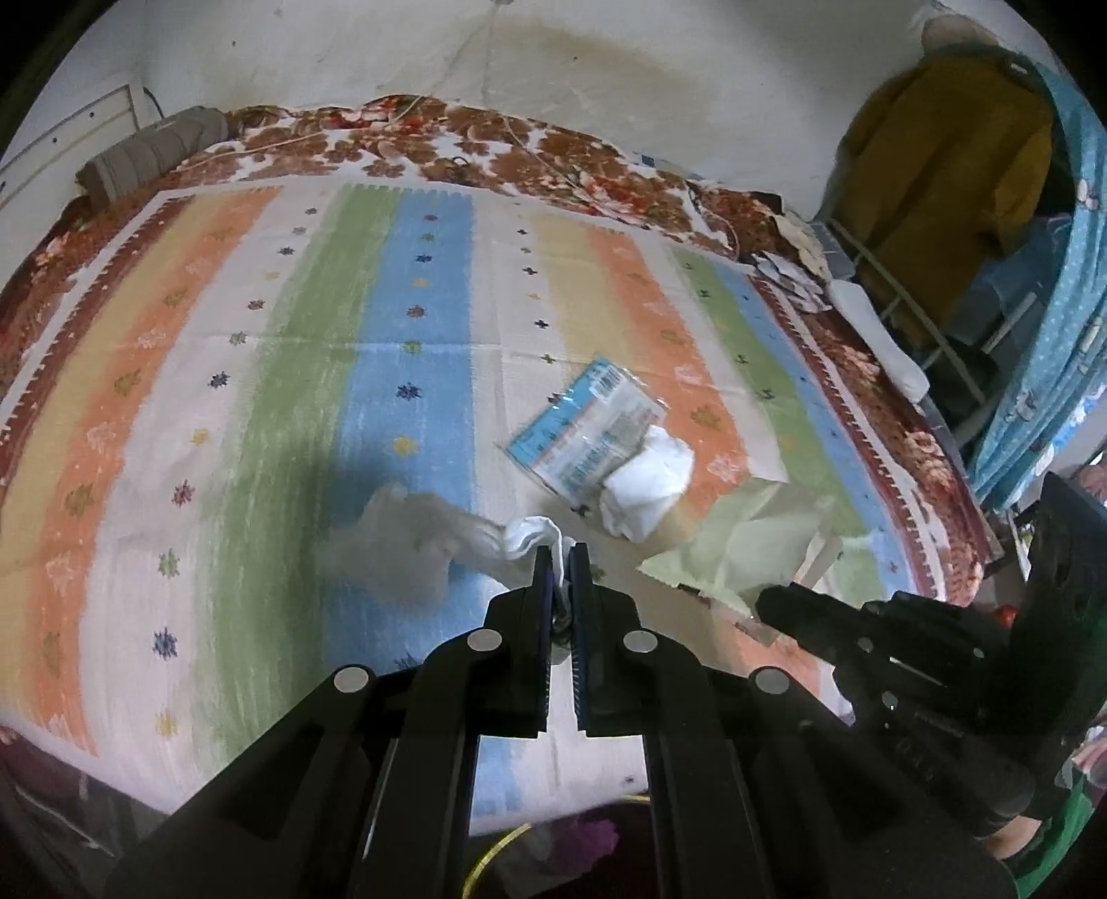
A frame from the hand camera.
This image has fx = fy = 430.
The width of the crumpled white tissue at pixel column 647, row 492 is 2.4 inches.
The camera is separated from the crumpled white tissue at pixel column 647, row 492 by 14.8 inches.
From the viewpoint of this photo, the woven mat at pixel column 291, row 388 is 12.7 inches away.
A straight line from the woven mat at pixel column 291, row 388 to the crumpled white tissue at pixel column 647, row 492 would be 13.3 inches long.
